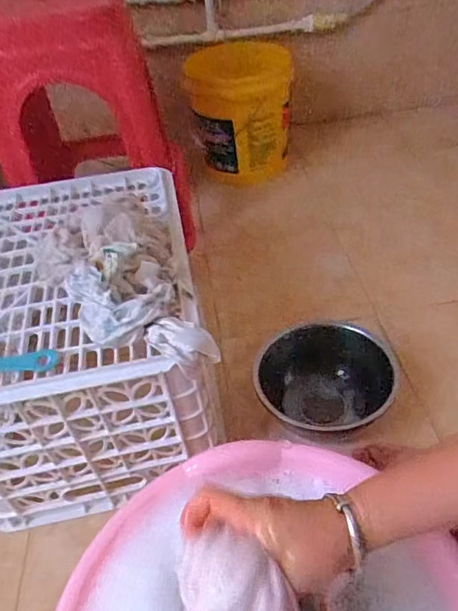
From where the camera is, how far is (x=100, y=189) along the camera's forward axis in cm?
87.5

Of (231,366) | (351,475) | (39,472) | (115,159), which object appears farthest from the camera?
(115,159)

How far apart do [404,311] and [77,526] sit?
0.69 metres

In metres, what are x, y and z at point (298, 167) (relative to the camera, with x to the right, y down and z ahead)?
(0.212, -0.395, 1.456)

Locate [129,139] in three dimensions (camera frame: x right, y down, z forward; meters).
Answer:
(-0.260, -0.431, 1.352)

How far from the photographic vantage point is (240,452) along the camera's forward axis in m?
0.53

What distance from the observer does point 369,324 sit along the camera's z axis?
910 millimetres

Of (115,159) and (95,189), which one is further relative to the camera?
(115,159)

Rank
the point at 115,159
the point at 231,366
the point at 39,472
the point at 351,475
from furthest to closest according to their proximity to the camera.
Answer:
1. the point at 115,159
2. the point at 231,366
3. the point at 39,472
4. the point at 351,475

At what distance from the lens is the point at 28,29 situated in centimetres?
94.4

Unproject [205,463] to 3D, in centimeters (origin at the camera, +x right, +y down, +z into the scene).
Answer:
(-2.5, 18.0, 52.2)

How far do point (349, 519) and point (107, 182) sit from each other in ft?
2.41

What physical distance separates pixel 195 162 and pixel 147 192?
0.59 m

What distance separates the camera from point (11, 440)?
55.3cm

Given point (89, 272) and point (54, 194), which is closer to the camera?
point (89, 272)

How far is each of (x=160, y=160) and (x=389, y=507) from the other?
4.104 ft

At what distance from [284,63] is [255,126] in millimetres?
180

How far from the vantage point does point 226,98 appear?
125.2 cm

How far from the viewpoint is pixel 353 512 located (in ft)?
0.97

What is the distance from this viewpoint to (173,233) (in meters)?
0.73

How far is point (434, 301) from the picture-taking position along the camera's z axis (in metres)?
0.96

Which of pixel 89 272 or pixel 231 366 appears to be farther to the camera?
pixel 231 366

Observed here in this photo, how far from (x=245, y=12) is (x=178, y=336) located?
132.0cm
